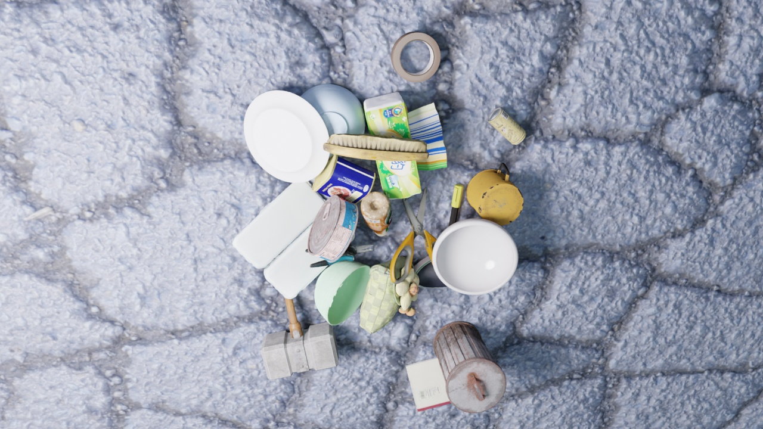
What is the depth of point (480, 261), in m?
1.127
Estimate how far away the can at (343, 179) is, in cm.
110.9
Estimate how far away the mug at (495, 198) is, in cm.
116.6
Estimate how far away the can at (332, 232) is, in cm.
109.9
